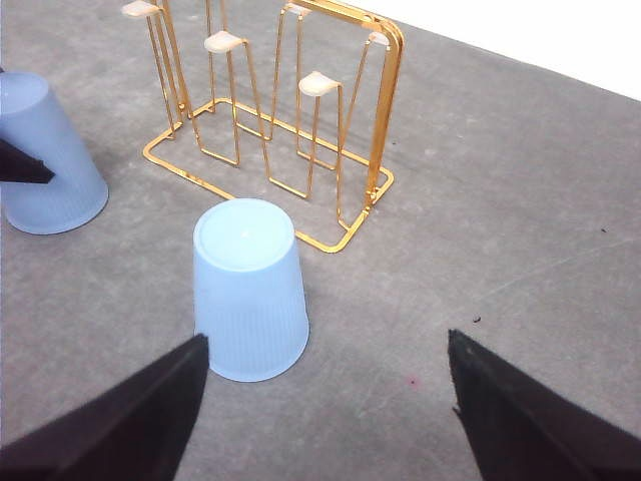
**Question:** How far would I have to move to get from the spot at (498, 449) to the spot at (514, 14) in a straight line?
(1) 15.9in
(2) 9.6in
(3) 26.1in
(4) 43.0in
**Answer:** (3) 26.1in

**Question:** How far would I have to move to get from the spot at (571, 331) to the spot at (312, 347) in a straight line?
(1) 8.0in
(2) 4.2in
**Answer:** (1) 8.0in

**Question:** How far would I have to move to get from the spot at (536, 28) to the spot at (314, 186) in a straight line?
(1) 46.4in
(2) 16.2in
(3) 9.6in
(4) 27.4in
**Answer:** (2) 16.2in

**Question:** I'd like the distance from the camera to the spot at (314, 186).
(1) 9.3in
(2) 17.4in
(3) 4.9in
**Answer:** (2) 17.4in

**Question:** Please identify which of the spot at (498, 449) and the spot at (312, 347) is nearest the camera.
(1) the spot at (498, 449)
(2) the spot at (312, 347)
**Answer:** (1) the spot at (498, 449)

**Question:** please estimate depth for the spot at (49, 20)
(1) 49.7in
(2) 5.7in
(3) 11.7in
(4) 24.1in
**Answer:** (4) 24.1in

